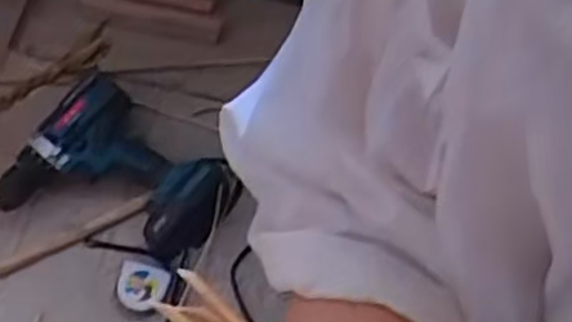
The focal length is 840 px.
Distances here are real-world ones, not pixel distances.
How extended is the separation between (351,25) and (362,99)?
0.094 feet

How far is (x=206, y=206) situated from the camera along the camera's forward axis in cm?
86.5

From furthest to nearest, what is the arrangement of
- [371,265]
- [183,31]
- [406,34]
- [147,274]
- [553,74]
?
[183,31] → [147,274] → [371,265] → [406,34] → [553,74]

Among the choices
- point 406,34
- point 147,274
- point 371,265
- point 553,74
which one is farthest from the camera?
point 147,274

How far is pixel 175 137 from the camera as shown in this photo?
0.934 metres

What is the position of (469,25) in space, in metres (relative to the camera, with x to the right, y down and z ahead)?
(0.055, -0.040, 0.251)

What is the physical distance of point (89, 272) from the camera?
0.889 metres

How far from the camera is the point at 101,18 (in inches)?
37.96

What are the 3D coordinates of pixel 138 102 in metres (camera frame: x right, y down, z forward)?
(-0.166, -0.066, 0.939)

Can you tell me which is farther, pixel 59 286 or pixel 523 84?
pixel 59 286

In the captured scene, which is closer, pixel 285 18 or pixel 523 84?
pixel 523 84

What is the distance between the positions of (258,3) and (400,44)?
67.8 cm

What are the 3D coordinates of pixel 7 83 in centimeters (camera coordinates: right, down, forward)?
(-32.0, -8.9, 95.5)

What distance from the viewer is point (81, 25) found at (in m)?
0.961

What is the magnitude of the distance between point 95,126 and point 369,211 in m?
0.615

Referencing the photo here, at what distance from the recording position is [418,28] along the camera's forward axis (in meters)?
0.294

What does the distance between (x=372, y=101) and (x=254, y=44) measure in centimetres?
65.4

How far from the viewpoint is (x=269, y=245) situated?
398 millimetres

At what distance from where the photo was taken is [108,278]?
0.888 m

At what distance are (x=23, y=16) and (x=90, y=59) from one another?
0.108 m

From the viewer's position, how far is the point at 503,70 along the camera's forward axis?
256 millimetres

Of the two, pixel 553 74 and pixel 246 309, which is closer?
pixel 553 74

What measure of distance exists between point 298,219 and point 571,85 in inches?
6.34
